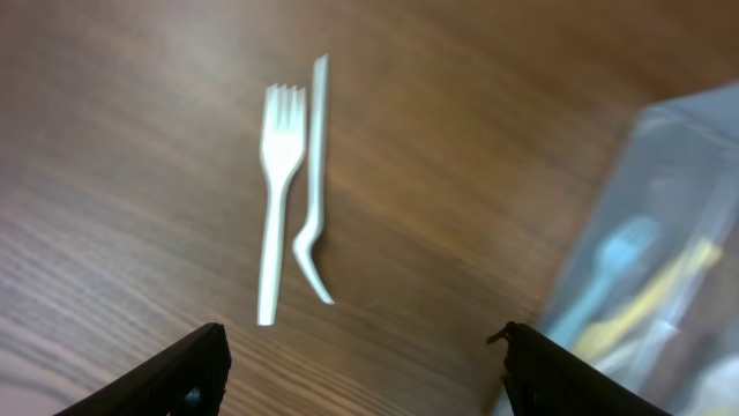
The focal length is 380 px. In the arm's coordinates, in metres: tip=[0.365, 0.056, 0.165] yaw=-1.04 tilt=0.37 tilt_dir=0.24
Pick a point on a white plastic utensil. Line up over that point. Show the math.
White plastic utensil: at (312, 230)
Where the gripper would land: (341, 229)
Offset right in the image ≈ -0.021 m
Offset up in the image ≈ 0.000 m
Image right, in the arm's axes = (cos(yaw), sin(yaw)) = (cos(-1.04), sin(-1.04)) = (0.506, -0.862)
Image up, in the arm's axes = (-sin(yaw), cos(yaw)) = (0.862, 0.506)
Move = offset right × image right + offset up × image up = -0.021 × (0.506, -0.862) + 0.000 × (0.862, 0.506) = (-0.011, 0.018) m
Goal = tip + move = (0.365, 0.056) + (-0.011, 0.018) = (0.354, 0.074) m
Distance to move = √((-0.011)² + 0.018²) = 0.021 m
Lined up to begin with (within 0.02 m)? 0.021 ≥ 0.02, so no
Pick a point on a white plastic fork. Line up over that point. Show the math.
White plastic fork: at (283, 125)
Where the gripper would land: (341, 229)
Offset right in the image ≈ -0.040 m
Offset up in the image ≈ 0.074 m
Image right, in the arm's axes = (cos(yaw), sin(yaw)) = (cos(-1.04), sin(-1.04)) = (0.506, -0.862)
Image up, in the arm's axes = (-sin(yaw), cos(yaw)) = (0.862, 0.506)
Move = offset right × image right + offset up × image up = -0.040 × (0.506, -0.862) + 0.074 × (0.862, 0.506) = (0.044, 0.072) m
Goal = tip + move = (0.365, 0.056) + (0.044, 0.072) = (0.409, 0.128) m
Distance to move = √(0.044² + 0.072²) = 0.084 m
Lined up to begin with (within 0.02 m)? 0.084 ≥ 0.02, so no
